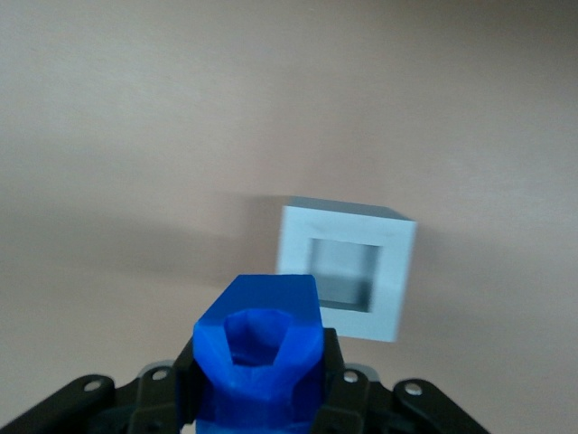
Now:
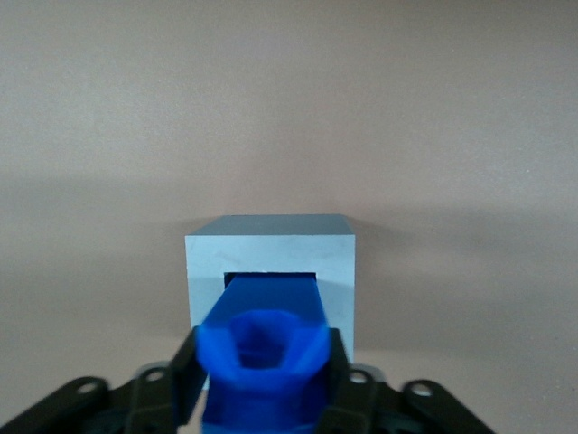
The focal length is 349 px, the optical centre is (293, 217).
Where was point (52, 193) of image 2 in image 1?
[154, 157]
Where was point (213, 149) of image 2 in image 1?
[294, 141]
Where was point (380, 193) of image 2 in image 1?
[421, 196]
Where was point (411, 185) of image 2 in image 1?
[446, 193]
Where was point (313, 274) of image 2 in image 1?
[377, 248]
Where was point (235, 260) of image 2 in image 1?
[321, 230]
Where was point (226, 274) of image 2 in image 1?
[312, 239]
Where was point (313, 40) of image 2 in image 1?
[389, 67]
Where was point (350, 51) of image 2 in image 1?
[416, 81]
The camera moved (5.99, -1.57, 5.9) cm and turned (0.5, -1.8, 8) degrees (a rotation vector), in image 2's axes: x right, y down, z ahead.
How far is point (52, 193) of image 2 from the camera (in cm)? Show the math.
Match in image 1: (154, 157)
Lens distortion: small
Corrected for the turn = (154, 157) rotated by (-0.5, 1.8, -8) degrees = (160, 180)
Disparity in x = 160 - 52 = 108 px
Pixels from centre = 160 - 293 = -133 px
Depth = (focal length × move right - pixels from centre × move ahead) / disparity = (349 × 5.99 - (-133) × 5.9) / 108 = (2090.51 - (-784.7)) / 108 = 2875.21 / 108 = 26.6 cm
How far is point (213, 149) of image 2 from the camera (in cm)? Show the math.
Match in image 1: (294, 141)
Lens distortion: small
Corrected for the turn = (294, 141) rotated by (-0.5, 1.8, -8) degrees = (295, 144)
Disparity in x = 295 - 213 = 82 px
Pixels from centre = 295 - 293 = 2 px
Depth = (focal length × move right - pixels from centre × move ahead) / disparity = (349 × 5.99 - 2 × 5.9) / 82 = (2090.51 - 11.8) / 82 = 2078.71 / 82 = 25.4 cm
